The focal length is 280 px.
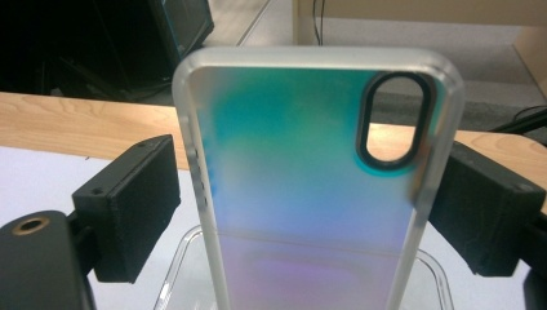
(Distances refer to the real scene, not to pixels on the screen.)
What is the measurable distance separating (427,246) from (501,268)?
118 mm

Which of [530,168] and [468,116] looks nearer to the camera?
[530,168]

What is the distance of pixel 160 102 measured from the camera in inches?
54.95

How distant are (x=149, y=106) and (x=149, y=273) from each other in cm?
22.0

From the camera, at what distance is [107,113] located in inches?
13.09

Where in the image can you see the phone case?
(310, 187)

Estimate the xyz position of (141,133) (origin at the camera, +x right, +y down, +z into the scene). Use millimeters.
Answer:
(-143, -23, 304)

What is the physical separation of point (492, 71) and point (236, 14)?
174.9 centimetres

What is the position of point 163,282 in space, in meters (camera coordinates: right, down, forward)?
(-0.069, 0.080, 0.175)

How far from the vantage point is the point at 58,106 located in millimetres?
348

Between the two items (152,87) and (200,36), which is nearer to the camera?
(152,87)

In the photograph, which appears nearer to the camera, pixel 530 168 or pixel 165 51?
pixel 530 168

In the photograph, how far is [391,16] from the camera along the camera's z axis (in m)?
1.233

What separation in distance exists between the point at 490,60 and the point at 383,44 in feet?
1.907

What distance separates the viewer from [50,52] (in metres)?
1.182

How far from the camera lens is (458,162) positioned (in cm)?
7.8

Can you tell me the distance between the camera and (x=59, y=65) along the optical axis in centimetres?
120.9

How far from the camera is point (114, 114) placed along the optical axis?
330 mm
